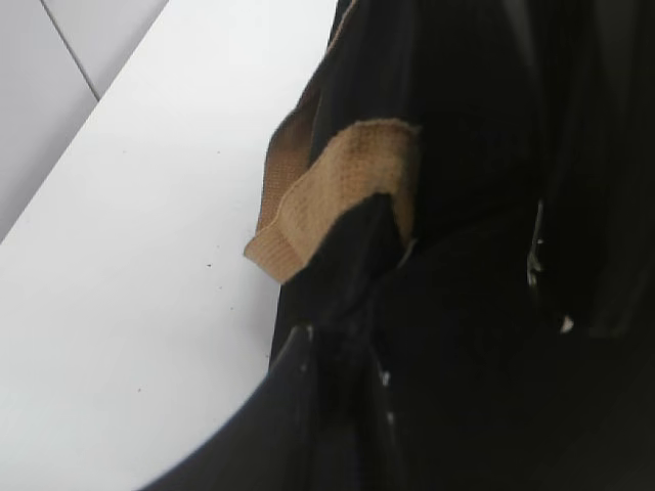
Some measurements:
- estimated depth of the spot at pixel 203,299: 12 inches
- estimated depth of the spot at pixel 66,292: 12 inches
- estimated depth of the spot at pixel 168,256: 13 inches
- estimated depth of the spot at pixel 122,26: 19 inches
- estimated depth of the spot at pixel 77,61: 17 inches
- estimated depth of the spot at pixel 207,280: 13 inches
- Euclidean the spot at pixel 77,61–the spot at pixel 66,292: 9 inches
